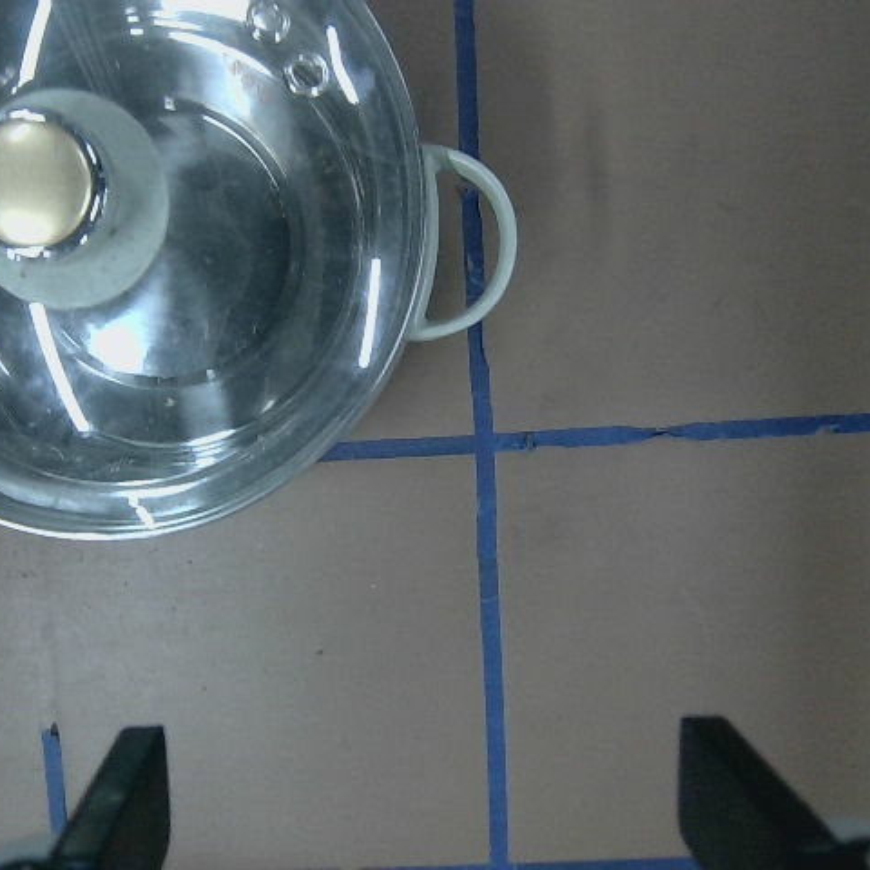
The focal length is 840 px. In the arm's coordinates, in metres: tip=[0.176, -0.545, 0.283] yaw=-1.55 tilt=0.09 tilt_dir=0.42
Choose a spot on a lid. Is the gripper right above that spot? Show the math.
Lid: at (225, 254)
Going straight down, the gripper lands at: (400, 529)
Error right in the image ≈ -0.079 m
Error up in the image ≈ 0.137 m
Image right, in the arm's axes = (cos(yaw), sin(yaw)) = (cos(-1.55), sin(-1.55)) = (0.021, -1.000)
Image up, in the arm's axes = (-sin(yaw), cos(yaw)) = (1.000, 0.021)
Move = error right × image right + error up × image up = -0.079 × (0.021, -1.000) + 0.137 × (1.000, 0.021) = (0.135, 0.082) m
New position = tip + move = (0.176, -0.545) + (0.135, 0.082) = (0.311, -0.463) m
Length of the move = √(0.135² + 0.082²) = 0.158 m
Lined up (within 0.02 m)? 0.158 ≥ 0.02, so no
